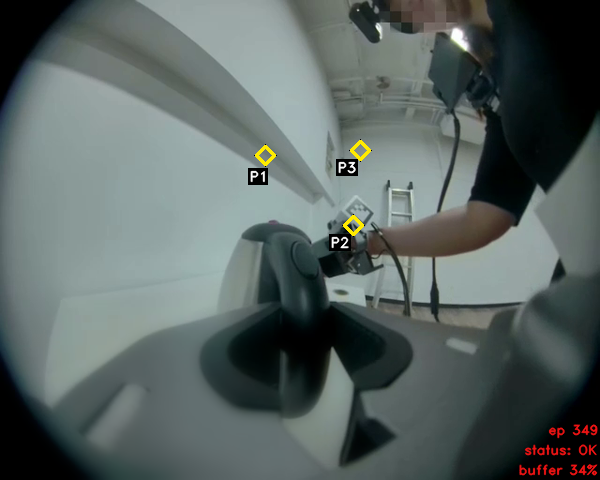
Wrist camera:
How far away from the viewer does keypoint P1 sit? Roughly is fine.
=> Around 72cm.
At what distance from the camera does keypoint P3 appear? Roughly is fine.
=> Around 189cm.
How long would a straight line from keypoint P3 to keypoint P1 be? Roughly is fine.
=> Around 184cm.
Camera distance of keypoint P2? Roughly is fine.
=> Around 27cm.
